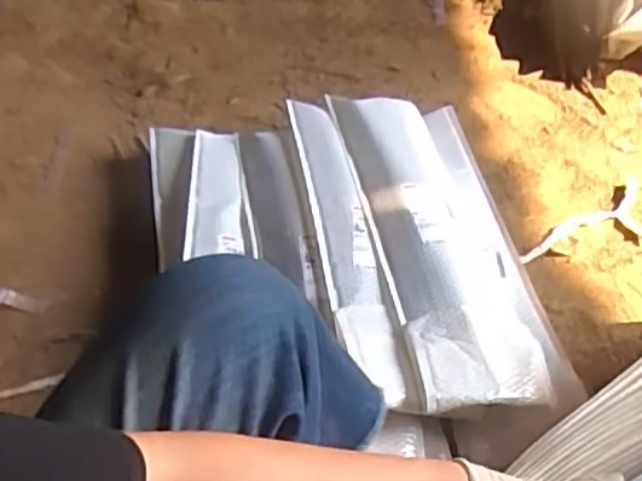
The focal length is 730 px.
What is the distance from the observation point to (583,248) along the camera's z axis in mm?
1089

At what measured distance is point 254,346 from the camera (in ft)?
1.591

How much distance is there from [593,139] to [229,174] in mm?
622

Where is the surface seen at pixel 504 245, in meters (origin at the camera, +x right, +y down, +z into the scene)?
(0.273, 0.008, 1.062)

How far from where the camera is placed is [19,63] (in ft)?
4.927

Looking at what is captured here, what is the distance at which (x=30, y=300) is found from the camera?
1138 mm

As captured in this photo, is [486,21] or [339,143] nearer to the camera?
[339,143]

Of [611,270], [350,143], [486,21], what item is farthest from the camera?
[486,21]

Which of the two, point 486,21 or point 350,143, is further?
point 486,21

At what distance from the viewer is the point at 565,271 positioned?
107.6 centimetres

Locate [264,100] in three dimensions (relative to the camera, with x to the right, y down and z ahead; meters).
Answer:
(-0.101, -0.261, 1.418)

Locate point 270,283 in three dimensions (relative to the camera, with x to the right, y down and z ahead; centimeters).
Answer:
(-3.2, 2.9, 50.3)

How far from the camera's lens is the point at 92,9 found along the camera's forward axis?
1.641 meters

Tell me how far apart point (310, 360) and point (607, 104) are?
0.971 metres

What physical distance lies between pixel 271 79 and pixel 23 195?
1.593ft

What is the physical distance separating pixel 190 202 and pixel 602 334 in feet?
2.067

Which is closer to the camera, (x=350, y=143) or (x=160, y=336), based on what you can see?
(x=160, y=336)

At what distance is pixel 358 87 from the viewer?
141.5cm

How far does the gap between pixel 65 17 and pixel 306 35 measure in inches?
19.33

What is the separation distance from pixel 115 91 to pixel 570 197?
2.786 ft

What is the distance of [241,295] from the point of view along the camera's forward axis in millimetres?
495

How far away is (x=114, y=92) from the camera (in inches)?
56.54

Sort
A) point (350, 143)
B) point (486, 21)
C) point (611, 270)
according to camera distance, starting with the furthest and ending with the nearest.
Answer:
point (486, 21)
point (350, 143)
point (611, 270)
